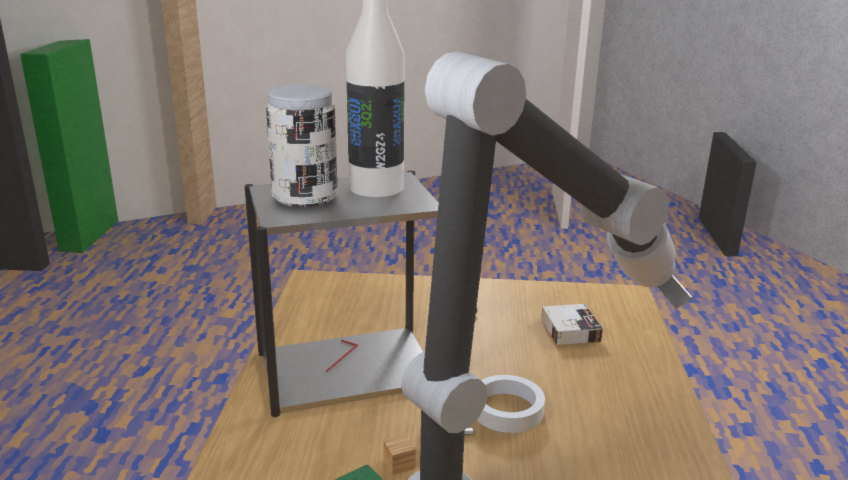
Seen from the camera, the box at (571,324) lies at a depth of 4.0 ft.
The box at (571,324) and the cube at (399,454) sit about 1.4 ft from each other.
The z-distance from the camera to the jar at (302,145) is 3.1 ft.
